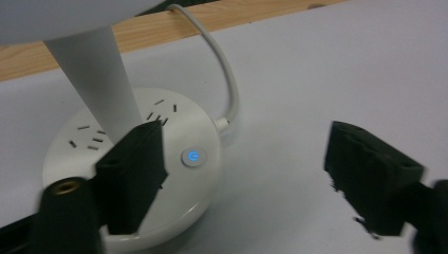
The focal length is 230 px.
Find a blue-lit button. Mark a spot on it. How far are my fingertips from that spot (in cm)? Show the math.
Where the fingertips would meet: pixel (243, 142), depth: about 11.4 cm
Blue-lit button: pixel (193, 153), depth: about 15.8 cm
Forward = object depth - fingertip depth = 15.8 - 11.4 = 4.4 cm
Right of the fingertips: about -3.0 cm
Down from the fingertips: about 1.1 cm
Total distance = sqrt(forward^2 + right^2 + down^2) = sqrt(4.4^2 + (-3.0)^2 + 1.1^2) = 5.4 cm
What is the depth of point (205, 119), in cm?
17.5
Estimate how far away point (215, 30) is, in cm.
30.5
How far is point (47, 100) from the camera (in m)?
0.209
